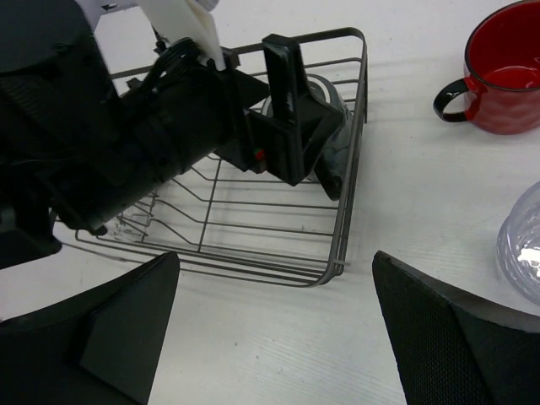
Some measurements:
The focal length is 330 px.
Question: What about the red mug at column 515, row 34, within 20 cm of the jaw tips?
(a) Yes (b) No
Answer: b

